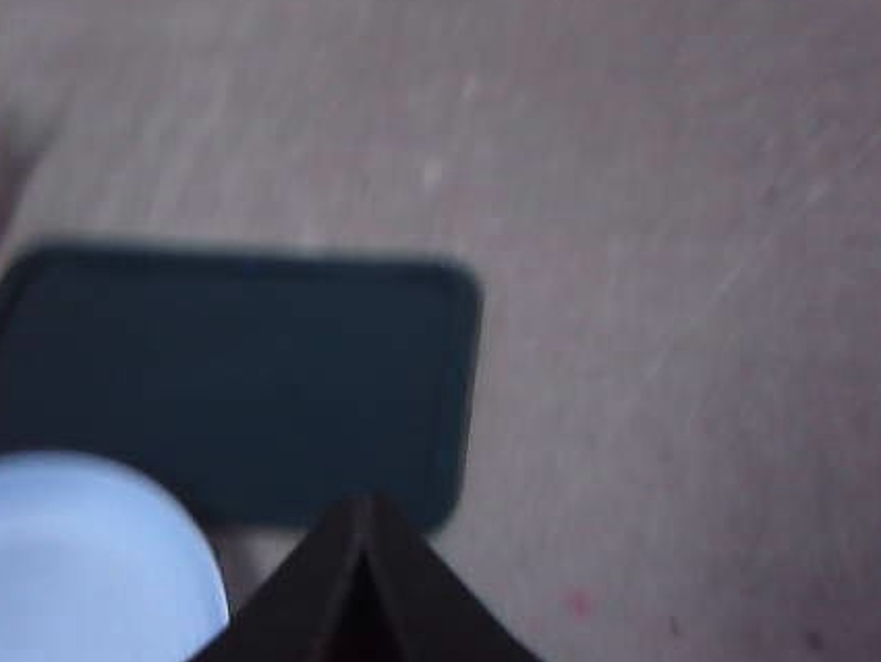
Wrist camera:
**Question:** The gripper needs to line up with the light-blue plate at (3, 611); what side-to-side move does that take in cm? Use signs: + is right.
**Answer:** -15.8

**Question:** How far does the arm still need to advance before the fingertips are even with the light-blue plate in cm?
**Answer:** 23.5

**Question:** wrist view, fingers at the light-blue plate, up or down?
**Answer:** down

